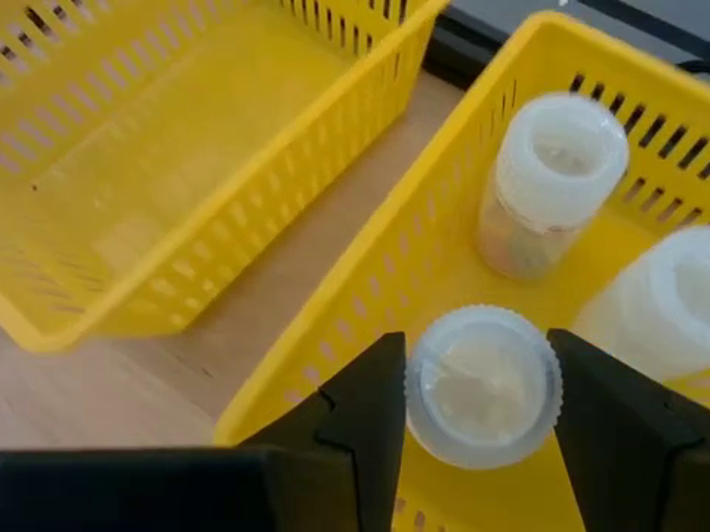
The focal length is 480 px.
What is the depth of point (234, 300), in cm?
16.7
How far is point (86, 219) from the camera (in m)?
0.171
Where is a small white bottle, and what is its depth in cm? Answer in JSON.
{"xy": [481, 368], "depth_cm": 8.5}
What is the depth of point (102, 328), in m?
0.112
